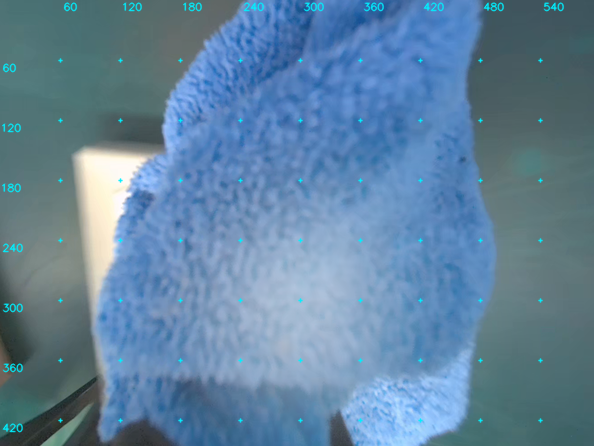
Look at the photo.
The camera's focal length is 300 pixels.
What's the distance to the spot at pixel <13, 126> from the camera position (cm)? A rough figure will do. 15 cm
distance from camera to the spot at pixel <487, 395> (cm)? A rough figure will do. 19 cm
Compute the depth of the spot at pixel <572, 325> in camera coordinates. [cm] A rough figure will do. 17 cm
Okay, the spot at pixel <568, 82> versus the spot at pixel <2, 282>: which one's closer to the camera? The spot at pixel <568, 82>
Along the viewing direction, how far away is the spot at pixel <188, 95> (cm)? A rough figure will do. 6 cm
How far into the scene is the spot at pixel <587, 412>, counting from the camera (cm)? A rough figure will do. 19 cm
